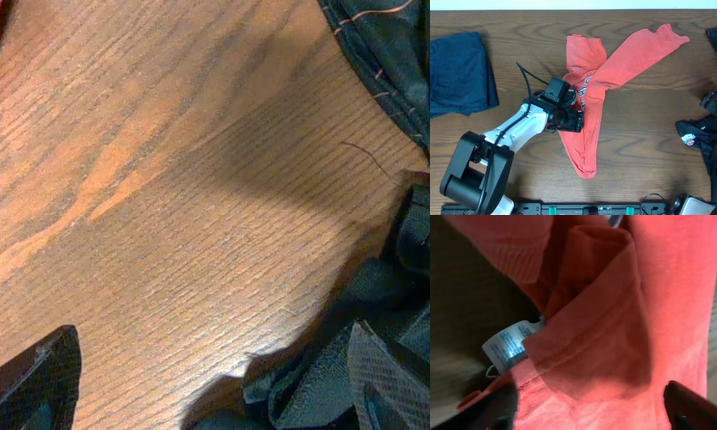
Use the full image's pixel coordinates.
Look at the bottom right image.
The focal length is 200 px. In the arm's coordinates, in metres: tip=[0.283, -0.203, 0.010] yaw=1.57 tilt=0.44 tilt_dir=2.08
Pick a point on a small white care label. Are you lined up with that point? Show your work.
Small white care label: pixel (509, 346)
Spot straight below the gripper: (587, 387)
Offset right in the picture ~ -0.035 m
Offset up in the picture ~ 0.022 m
Picture right, in the arm's axes = (cos(yaw), sin(yaw)) = (cos(1.57), sin(1.57)) = (0.001, 1.000)
Picture up, in the arm's axes = (-sin(yaw), cos(yaw)) = (-1.000, 0.001)
Move = offset right * picture right + offset up * picture up = -0.035 * (0.001, 1.000) + 0.022 * (-1.000, 0.001) = (-0.022, -0.035) m
Target = tip + move = (0.283, -0.203) + (-0.022, -0.035) = (0.261, -0.238) m
Distance to move = sqrt((-0.022)**2 + (-0.035)**2) = 0.041 m
Lined up (within 0.02 m)? 0.041 >= 0.02, so no
